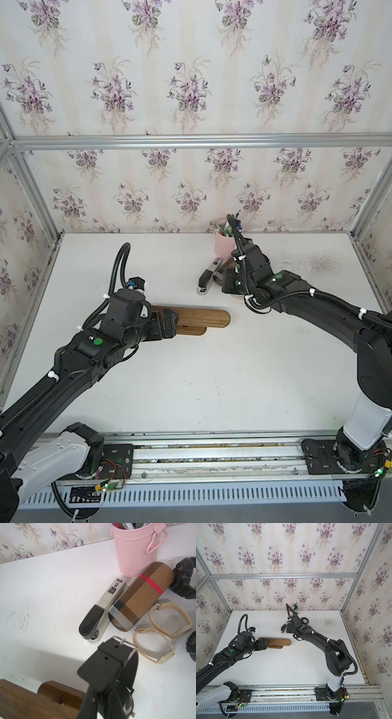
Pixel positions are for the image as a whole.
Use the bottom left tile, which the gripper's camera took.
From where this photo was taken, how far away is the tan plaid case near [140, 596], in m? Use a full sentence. The distance between the lens and the tan plaid case near [140, 596] is 0.22 m.
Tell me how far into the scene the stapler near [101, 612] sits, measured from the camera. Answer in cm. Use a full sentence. The camera is separated from the stapler near [101, 612] by 22 cm.
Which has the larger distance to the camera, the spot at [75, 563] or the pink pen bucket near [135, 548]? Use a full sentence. Between the spot at [75, 563] and the pink pen bucket near [135, 548], the greater distance from the camera belongs to the spot at [75, 563].
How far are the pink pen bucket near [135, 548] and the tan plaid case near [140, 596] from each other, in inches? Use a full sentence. The actual distance between the pink pen bucket near [135, 548] and the tan plaid case near [140, 596] is close to 3 in.
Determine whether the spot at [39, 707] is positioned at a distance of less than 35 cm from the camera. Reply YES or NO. YES.
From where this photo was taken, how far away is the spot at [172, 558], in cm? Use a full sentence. The depth of the spot at [172, 558] is 25 cm.
